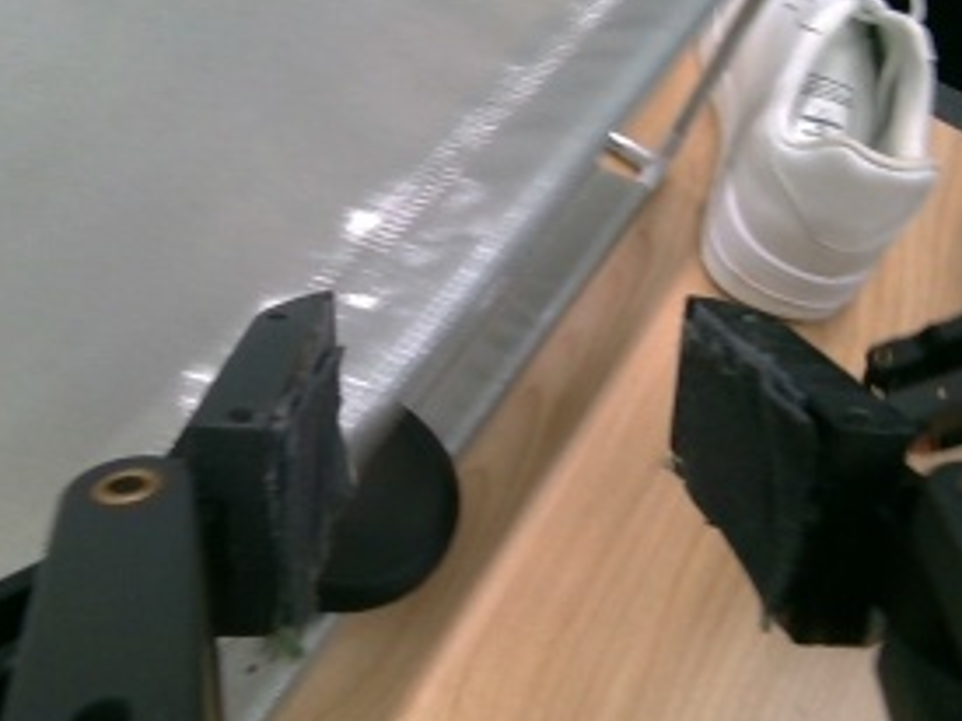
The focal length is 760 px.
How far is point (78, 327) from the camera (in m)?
0.139
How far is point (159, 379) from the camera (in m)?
0.137
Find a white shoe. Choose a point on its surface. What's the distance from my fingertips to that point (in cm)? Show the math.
Where the fingertips would meet: pixel (501, 356), depth ≈ 11.2 cm
White shoe: pixel (827, 176), depth ≈ 32.6 cm
Ahead = object depth - fingertip depth = 32.6 - 11.2 = 21.4 cm
Right of the fingertips ≈ 16.0 cm
Down from the fingertips ≈ -7.4 cm
Distance = sqrt(ahead^2 + right^2 + down^2) = sqrt(21.4^2 + 16.0^2 + (-7.4)^2) = 27.7 cm
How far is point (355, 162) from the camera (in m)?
0.164
